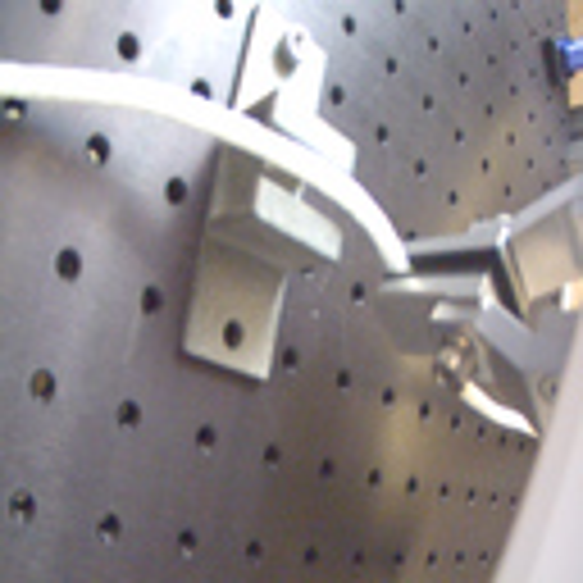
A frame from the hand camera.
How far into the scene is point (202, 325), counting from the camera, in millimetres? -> About 135 millimetres.
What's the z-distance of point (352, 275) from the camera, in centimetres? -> 17.3 centimetres or so.
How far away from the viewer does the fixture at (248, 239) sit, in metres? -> Depth: 0.132 metres.
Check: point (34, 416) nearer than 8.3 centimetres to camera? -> No
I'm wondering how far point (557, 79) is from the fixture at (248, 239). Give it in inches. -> Looks like 10.5 inches.
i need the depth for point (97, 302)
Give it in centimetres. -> 12.0 centimetres or so.
